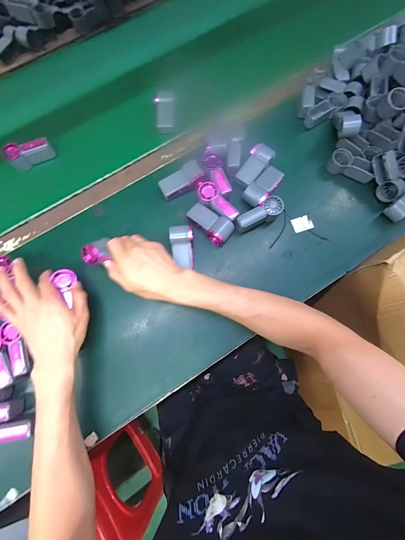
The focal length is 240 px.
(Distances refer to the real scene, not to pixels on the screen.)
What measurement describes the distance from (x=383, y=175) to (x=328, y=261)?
0.20 m

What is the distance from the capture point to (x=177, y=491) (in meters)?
0.39

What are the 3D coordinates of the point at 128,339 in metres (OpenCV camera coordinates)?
(-0.141, 0.134, 0.459)

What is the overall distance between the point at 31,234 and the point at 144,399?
395 millimetres

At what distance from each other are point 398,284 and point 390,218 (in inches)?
6.58

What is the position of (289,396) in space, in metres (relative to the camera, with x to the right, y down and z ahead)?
(0.178, 0.260, 0.494)

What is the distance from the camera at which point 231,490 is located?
1.068 feet

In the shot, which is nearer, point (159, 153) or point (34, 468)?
point (34, 468)

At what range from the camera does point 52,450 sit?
13.16 inches

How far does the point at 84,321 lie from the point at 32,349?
0.08 m

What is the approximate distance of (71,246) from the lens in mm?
480

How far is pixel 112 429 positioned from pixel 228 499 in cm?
21.5

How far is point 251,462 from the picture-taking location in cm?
36.0

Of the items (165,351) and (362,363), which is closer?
(362,363)

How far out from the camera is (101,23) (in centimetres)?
62.8

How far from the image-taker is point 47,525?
0.31 m

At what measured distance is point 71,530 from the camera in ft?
1.01

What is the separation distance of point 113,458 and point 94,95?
133.3cm

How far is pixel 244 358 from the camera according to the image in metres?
0.54

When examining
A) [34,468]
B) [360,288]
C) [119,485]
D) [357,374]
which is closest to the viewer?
[357,374]

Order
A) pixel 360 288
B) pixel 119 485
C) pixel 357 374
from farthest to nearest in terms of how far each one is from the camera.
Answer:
pixel 119 485
pixel 360 288
pixel 357 374

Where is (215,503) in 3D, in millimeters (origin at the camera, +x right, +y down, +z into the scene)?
(17, 316, 325)

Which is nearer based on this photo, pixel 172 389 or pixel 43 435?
pixel 43 435
